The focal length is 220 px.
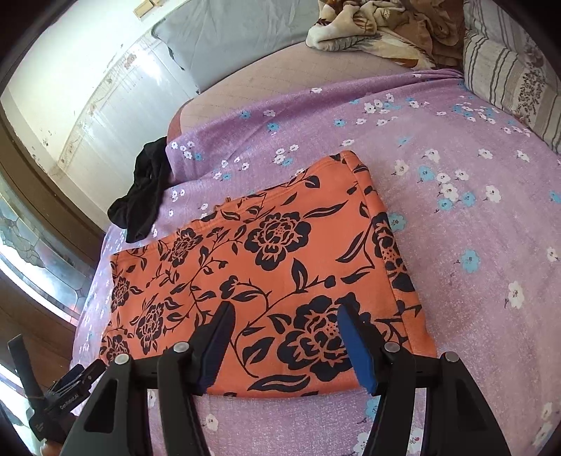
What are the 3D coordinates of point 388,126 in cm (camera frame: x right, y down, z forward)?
(18.3, -21.2, 30.2)

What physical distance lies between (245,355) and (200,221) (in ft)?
0.762

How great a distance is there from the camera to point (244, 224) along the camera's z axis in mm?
272

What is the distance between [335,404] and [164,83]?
2.323 meters

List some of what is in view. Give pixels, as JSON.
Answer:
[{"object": "brown-and-cream blanket", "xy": [382, 32]}, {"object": "striped pillow", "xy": [508, 66]}]

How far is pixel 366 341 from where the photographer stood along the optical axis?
79 millimetres

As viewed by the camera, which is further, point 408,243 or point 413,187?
point 413,187

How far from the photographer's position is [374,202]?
0.175 metres

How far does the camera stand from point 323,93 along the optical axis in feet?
1.192

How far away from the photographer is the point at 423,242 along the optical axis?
174 millimetres

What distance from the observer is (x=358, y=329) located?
88 millimetres

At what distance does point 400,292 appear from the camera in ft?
0.418

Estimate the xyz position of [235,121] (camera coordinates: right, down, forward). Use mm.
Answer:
(-114, -292, 432)

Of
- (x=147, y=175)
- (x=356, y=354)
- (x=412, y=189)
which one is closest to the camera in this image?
(x=356, y=354)

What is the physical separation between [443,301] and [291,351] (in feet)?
0.421

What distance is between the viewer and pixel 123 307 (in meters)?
0.285

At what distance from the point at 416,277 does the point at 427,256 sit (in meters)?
0.024

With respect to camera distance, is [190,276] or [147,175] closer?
[190,276]
